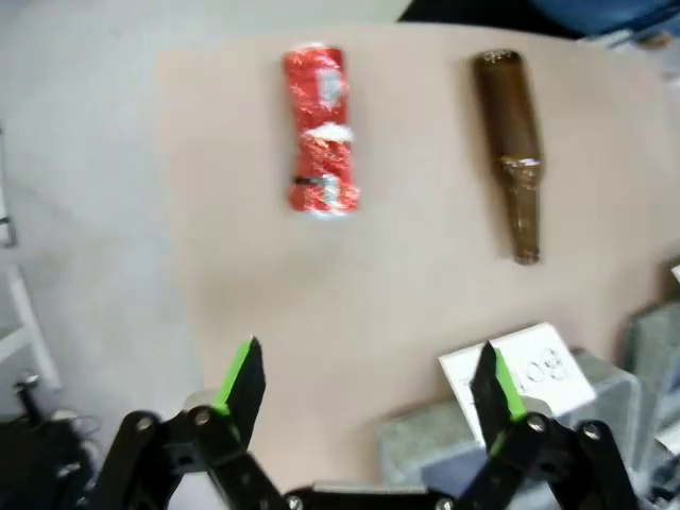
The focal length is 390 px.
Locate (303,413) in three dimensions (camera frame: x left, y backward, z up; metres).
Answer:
(0.036, -0.354, -0.149)

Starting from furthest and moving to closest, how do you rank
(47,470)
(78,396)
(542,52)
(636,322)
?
(78,396)
(47,470)
(636,322)
(542,52)

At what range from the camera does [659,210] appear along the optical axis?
391 millimetres

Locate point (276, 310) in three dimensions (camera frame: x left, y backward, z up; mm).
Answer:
(56, -334, -44)

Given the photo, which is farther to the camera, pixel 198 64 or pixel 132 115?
pixel 132 115

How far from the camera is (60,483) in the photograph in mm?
891

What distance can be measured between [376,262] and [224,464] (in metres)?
0.271

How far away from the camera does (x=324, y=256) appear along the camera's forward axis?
1.093ft

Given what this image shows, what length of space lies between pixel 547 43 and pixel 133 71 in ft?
3.895

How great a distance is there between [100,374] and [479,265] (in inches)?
52.15

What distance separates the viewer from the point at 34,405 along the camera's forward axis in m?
1.118

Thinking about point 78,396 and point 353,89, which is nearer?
point 353,89

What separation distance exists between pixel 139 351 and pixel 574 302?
1.246 meters

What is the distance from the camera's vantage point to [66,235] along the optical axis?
105.8 cm

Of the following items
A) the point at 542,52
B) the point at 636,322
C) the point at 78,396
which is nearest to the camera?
the point at 542,52

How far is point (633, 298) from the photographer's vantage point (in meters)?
0.402

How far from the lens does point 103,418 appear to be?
116.7 cm

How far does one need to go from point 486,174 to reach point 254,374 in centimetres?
30.0

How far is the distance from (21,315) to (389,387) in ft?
4.627

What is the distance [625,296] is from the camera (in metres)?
0.399

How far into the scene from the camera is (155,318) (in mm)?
1148

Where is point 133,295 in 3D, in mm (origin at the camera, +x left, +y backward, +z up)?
(673, -1125, -114)

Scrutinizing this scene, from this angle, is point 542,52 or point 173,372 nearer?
point 542,52
